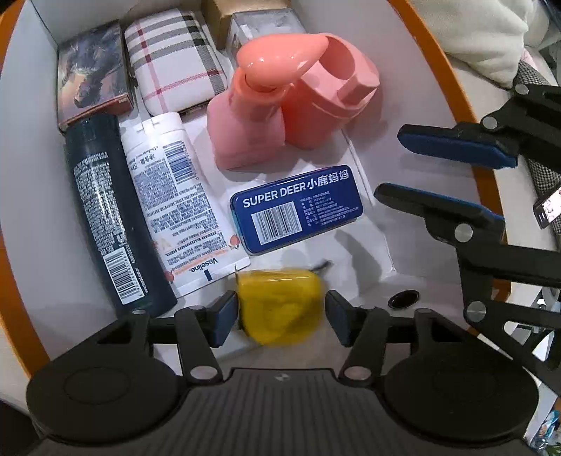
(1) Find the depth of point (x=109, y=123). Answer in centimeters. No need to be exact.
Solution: 14 centimeters.
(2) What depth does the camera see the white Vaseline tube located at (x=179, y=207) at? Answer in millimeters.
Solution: 161 millimeters.
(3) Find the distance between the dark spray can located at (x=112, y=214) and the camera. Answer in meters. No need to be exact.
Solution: 0.14 meters.
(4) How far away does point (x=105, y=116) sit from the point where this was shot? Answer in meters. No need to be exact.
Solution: 0.13 meters.
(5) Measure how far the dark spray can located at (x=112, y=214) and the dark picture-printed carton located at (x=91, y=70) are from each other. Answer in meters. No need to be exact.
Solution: 0.12 meters.
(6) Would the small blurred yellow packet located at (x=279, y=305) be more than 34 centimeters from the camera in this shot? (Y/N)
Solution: N.
